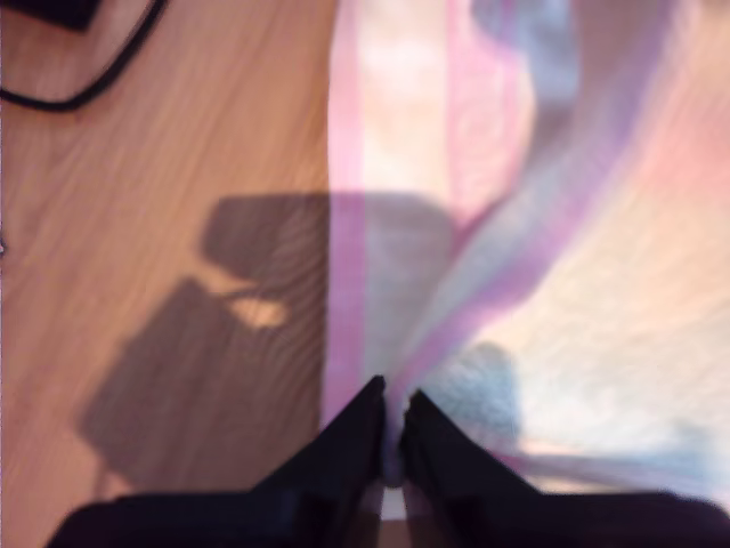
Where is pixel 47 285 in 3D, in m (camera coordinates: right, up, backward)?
(-0.127, -0.002, -0.203)

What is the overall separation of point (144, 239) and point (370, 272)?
0.296 ft

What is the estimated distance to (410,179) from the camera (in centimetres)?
17.5

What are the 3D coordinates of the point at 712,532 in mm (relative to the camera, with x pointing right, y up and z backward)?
(34, -25, -52)

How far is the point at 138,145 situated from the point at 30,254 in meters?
0.062

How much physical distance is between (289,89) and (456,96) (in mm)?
63

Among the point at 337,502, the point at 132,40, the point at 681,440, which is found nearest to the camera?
the point at 337,502

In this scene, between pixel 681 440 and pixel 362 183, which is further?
pixel 362 183

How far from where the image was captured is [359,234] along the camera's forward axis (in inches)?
6.94

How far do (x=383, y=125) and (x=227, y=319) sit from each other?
3.47 inches

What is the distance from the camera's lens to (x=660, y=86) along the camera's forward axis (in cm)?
16.4

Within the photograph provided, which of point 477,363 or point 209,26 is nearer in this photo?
point 477,363

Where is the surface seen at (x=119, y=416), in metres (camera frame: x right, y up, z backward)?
(-0.092, -0.049, -0.189)

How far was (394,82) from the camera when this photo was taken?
0.590ft

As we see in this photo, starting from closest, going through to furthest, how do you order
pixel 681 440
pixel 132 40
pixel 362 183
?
pixel 681 440 < pixel 362 183 < pixel 132 40

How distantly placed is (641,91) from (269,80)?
0.129 m

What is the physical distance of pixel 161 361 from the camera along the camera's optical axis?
0.188 m

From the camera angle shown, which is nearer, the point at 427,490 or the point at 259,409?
the point at 427,490

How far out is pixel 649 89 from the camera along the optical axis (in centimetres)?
16.4

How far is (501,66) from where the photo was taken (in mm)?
174

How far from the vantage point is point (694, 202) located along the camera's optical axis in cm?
15.7

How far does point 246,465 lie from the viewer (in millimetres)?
176

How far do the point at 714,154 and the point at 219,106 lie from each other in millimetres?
170
